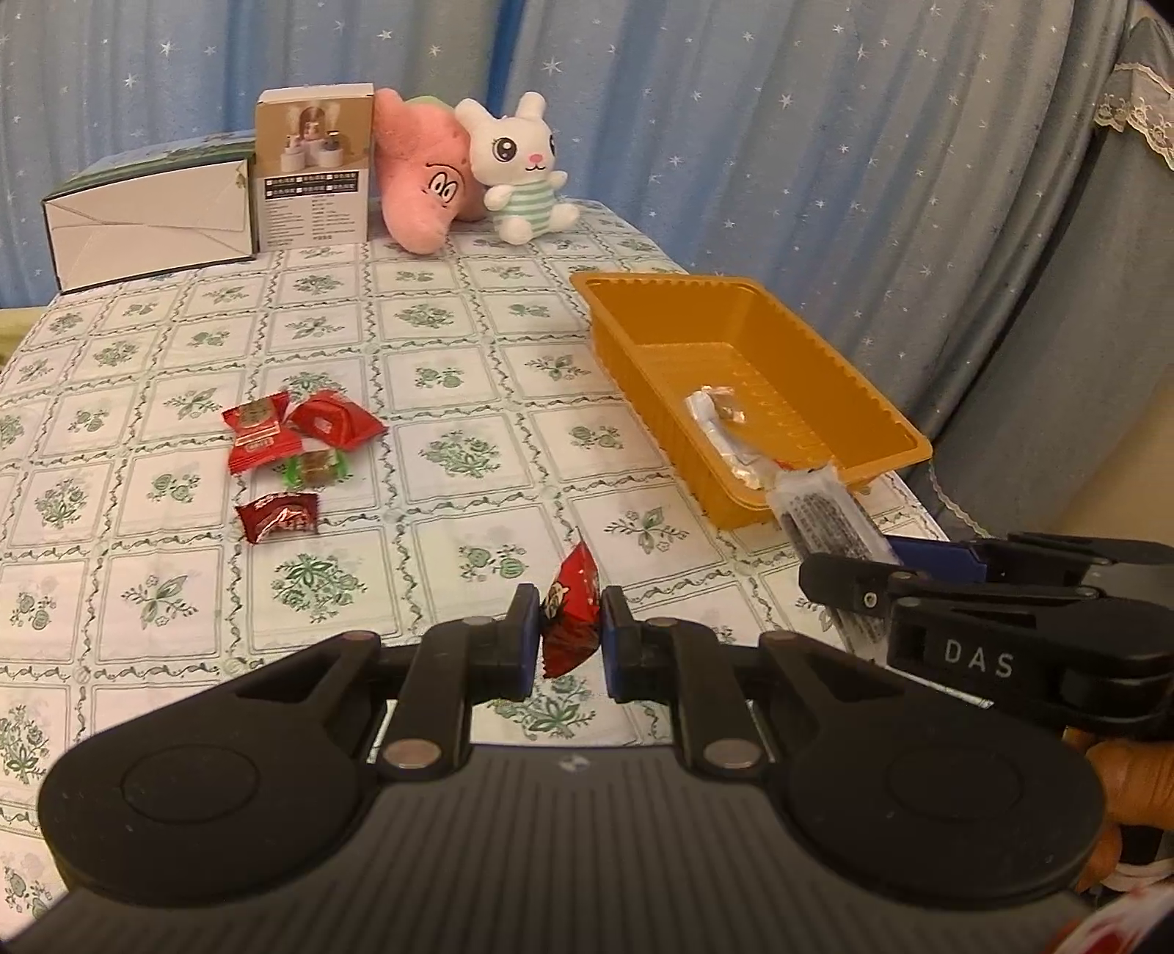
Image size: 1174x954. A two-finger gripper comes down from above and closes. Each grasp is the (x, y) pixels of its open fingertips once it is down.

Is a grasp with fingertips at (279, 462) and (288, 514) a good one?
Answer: No

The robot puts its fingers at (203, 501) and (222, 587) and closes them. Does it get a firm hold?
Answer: No

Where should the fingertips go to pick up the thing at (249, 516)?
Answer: [[221, 532], [332, 524]]

